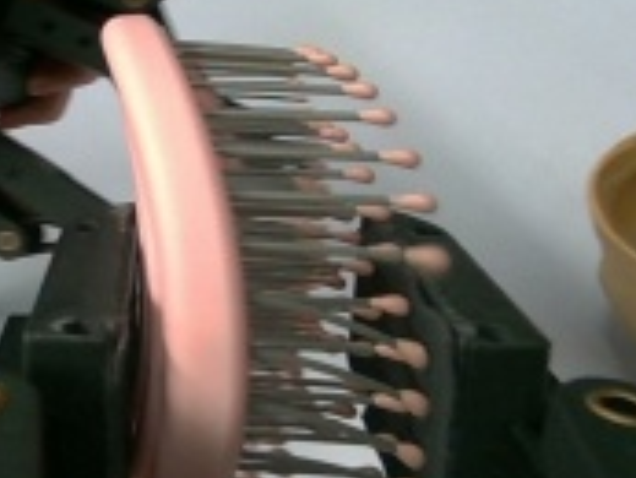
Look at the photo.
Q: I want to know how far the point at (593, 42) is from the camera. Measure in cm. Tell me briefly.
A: The point at (593, 42) appears at a camera distance of 40.7cm.
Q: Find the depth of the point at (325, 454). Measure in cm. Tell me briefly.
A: Relative to the camera, the point at (325, 454) sits at a depth of 33.3cm.
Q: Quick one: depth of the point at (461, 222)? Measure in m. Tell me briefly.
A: Looking through the camera, the point at (461, 222) is about 0.374m away.
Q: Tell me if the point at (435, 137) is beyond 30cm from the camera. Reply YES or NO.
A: YES
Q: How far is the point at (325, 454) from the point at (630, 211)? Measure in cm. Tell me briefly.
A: The vector from the point at (325, 454) to the point at (630, 211) has a length of 14.6cm.
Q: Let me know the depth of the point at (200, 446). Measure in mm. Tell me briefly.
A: Seen from the camera, the point at (200, 446) lies at a depth of 79mm.
